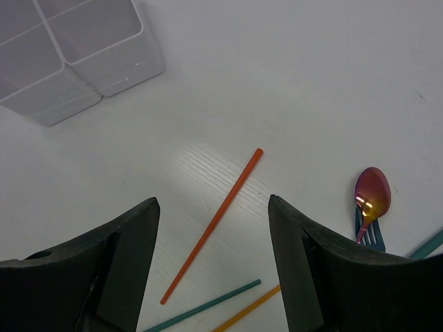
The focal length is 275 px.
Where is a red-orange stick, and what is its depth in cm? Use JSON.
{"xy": [211, 225], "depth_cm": 28.3}
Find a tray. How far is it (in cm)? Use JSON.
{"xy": [124, 66], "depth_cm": 31.9}
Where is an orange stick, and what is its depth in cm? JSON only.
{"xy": [249, 310], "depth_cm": 25.5}
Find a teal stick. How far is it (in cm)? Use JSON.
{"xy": [203, 307], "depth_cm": 26.3}
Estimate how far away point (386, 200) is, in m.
0.252
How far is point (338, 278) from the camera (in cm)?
5.8
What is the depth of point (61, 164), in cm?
34.2
